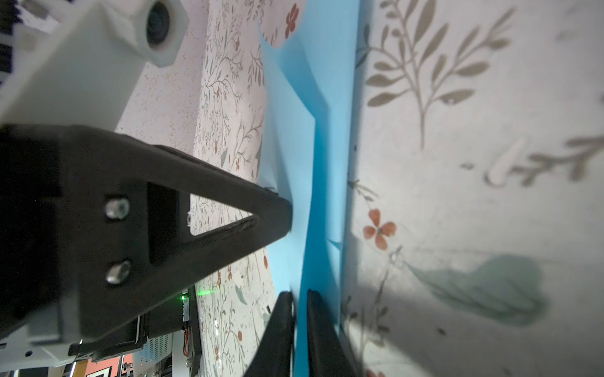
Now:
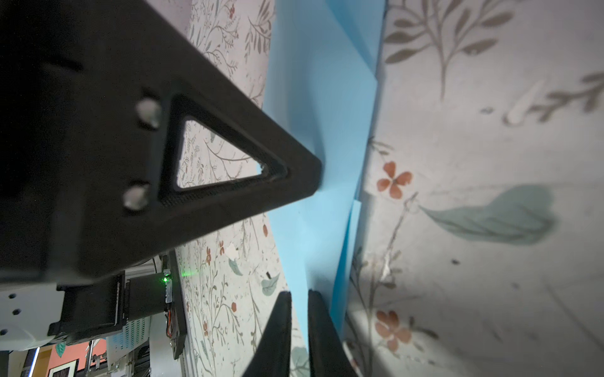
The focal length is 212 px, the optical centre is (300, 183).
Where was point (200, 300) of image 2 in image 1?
[212, 323]
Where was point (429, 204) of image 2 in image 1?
[414, 261]
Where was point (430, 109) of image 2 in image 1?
[411, 158]
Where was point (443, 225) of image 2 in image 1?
[428, 287]
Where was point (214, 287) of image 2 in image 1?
[224, 312]
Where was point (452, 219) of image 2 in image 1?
[437, 282]
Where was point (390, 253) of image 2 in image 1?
[377, 308]
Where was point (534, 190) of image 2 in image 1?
[521, 263]
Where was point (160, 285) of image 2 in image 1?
[178, 303]
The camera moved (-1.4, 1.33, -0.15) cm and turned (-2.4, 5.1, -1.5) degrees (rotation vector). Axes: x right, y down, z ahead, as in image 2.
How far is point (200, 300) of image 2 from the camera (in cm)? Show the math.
Same point in image 1: (212, 323)
Lens distortion: small, but non-square pixels can throw off triangulation
Estimated depth: about 26.2 cm
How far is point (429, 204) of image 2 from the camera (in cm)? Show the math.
Same point in image 1: (414, 261)
Lens distortion: small
Without the rotation = (414, 261) rotated by (2.4, -5.1, 1.5) degrees = (388, 251)
Parallax in y = 251 - 204 = 47 px
Pixels from centre = 251 - 183 = 68 px
Depth = (focal length * move down - pixels from centre * move ahead) / parallax = (212 * 1.33 - 68 * (-0.15)) / 47 = (281.96 - (-10.2)) / 47 = 292.16 / 47 = 6.2 cm
